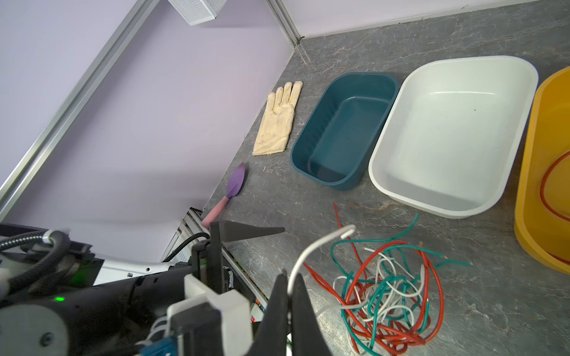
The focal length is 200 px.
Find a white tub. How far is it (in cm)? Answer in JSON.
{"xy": [444, 153], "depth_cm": 34.2}
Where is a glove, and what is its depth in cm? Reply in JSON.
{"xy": [276, 125], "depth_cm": 61.7}
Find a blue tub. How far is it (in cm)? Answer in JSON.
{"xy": [333, 147], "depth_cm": 47.3}
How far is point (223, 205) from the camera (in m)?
0.605
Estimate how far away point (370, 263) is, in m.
0.341
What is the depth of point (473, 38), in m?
0.394
